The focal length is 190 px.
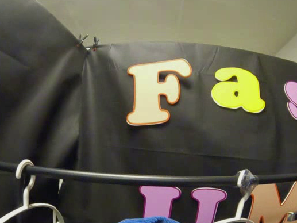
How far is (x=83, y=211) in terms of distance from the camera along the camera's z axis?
61.2 centimetres

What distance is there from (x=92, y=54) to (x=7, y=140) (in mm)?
698

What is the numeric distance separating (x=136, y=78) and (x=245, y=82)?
1.548 feet

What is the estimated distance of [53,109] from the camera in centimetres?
63.7

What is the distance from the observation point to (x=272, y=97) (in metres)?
0.662

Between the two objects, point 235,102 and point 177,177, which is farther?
point 235,102

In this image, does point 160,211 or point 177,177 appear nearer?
point 177,177

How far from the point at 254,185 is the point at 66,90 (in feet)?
2.470

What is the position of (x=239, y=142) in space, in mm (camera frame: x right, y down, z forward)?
(333, 113, 603)

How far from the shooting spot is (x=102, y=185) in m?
0.653

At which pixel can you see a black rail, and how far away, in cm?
(164, 179), 23.9 cm

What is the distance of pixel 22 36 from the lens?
1.566 feet

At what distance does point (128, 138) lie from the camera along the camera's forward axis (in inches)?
27.37

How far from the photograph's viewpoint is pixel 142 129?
698 mm

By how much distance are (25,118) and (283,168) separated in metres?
0.933

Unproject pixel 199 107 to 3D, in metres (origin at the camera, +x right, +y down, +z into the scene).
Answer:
(0.196, -0.021, 0.690)

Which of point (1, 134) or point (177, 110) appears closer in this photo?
point (1, 134)

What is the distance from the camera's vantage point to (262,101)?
25.82 inches
